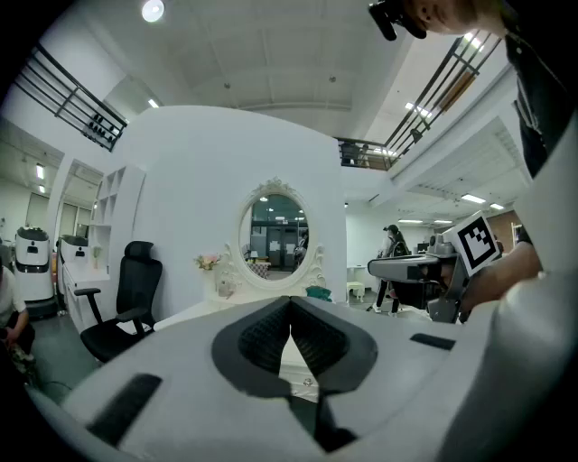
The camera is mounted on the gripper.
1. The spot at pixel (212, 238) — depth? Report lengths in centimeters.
85.2
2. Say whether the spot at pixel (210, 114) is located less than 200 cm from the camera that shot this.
Yes
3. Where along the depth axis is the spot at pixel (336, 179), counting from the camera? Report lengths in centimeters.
92.3
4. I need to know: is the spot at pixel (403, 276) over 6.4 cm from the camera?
Yes
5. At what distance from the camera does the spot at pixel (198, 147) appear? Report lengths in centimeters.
100.4
